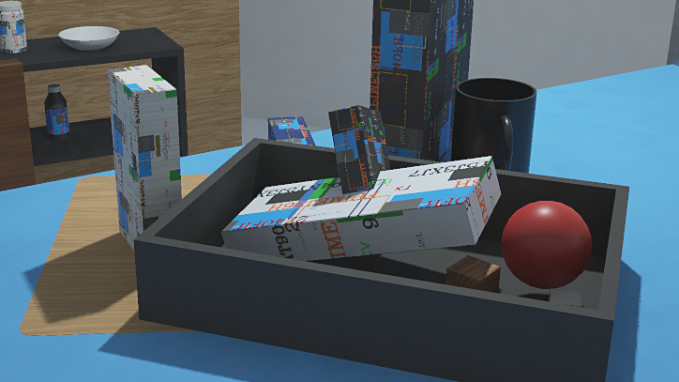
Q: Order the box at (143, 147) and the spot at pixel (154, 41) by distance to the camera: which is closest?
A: the box at (143, 147)
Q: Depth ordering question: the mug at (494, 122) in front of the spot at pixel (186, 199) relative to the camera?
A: no
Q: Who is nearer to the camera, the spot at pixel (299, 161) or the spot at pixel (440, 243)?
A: the spot at pixel (440, 243)
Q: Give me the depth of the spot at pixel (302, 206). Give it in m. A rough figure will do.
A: 0.90 meters
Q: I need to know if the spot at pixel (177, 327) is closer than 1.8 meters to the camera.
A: yes
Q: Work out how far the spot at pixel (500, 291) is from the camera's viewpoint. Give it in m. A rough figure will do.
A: 0.88 meters
